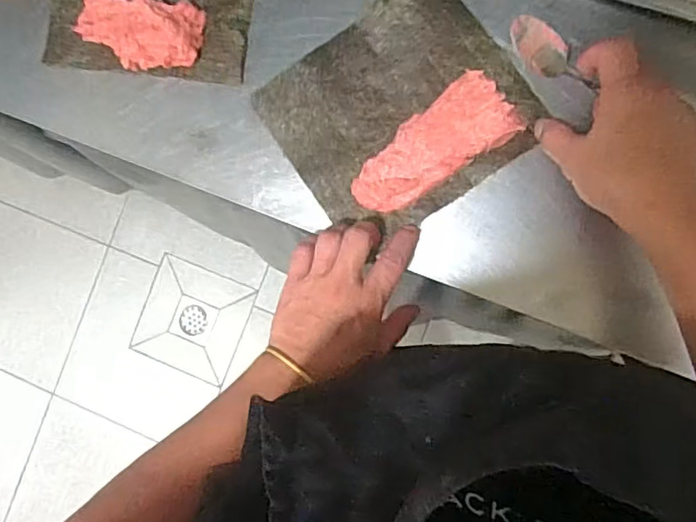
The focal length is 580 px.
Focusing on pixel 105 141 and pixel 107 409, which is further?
pixel 107 409

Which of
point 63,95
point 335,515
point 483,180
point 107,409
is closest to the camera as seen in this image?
point 335,515

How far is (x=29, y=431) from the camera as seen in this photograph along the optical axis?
4.995 feet

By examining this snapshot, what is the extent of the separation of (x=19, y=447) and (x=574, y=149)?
1.61m

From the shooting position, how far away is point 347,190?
1.709 feet

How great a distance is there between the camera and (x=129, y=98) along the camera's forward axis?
0.55 meters

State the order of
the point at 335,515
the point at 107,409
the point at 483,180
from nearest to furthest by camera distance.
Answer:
the point at 335,515 → the point at 483,180 → the point at 107,409

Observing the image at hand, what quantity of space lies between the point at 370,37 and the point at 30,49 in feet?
1.11

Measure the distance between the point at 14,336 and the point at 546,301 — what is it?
1393 millimetres

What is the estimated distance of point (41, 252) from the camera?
4.693ft

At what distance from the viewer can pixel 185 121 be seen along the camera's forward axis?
21.38 inches

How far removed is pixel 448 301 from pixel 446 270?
274 mm

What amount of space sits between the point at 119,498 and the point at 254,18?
42.0 centimetres

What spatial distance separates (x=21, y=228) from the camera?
4.733 ft

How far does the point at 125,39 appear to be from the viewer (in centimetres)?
53.3

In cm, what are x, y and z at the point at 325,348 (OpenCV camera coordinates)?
(-1.9, 6.8, 44.6)

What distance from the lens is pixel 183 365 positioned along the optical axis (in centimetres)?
134.8

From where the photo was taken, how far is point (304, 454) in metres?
0.26

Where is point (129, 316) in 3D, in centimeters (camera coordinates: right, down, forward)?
(-53.4, 13.6, 138.2)

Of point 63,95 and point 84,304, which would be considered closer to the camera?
point 63,95

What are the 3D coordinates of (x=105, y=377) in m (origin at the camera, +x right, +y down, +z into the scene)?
(-0.590, 0.282, 1.367)

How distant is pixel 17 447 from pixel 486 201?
1.52 meters

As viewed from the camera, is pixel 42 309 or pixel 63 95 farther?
pixel 42 309
